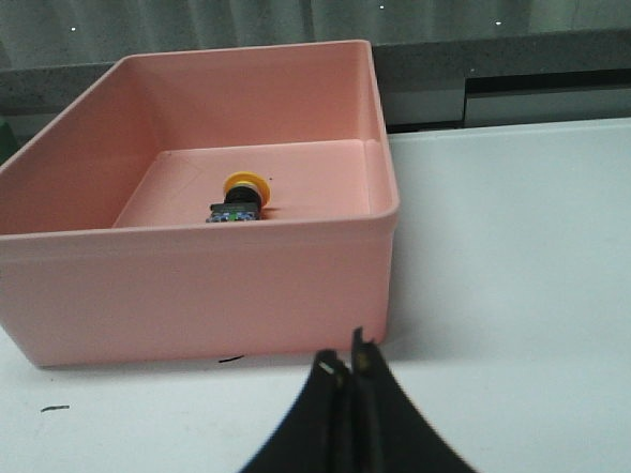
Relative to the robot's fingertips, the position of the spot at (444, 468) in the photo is lower.
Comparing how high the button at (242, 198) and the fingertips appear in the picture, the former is higher.
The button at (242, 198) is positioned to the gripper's left.
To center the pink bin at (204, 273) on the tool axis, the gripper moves 7 cm to the left and 4 cm down.
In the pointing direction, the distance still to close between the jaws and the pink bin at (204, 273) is 15 cm.
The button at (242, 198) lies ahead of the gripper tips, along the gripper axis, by 30 cm.
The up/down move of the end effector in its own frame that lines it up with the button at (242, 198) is 4 cm down.
